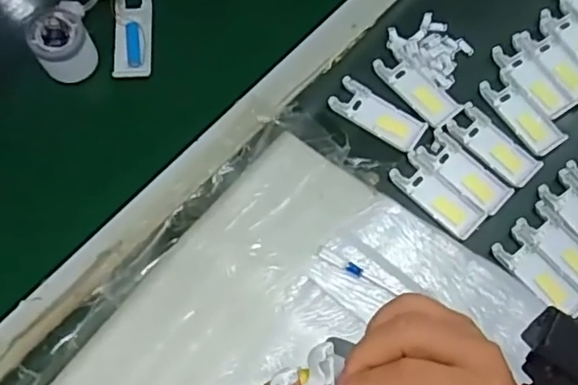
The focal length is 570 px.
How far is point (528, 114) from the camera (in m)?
0.63
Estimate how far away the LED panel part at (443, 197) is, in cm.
60.5
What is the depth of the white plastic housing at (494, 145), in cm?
61.7
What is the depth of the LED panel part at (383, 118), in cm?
62.2
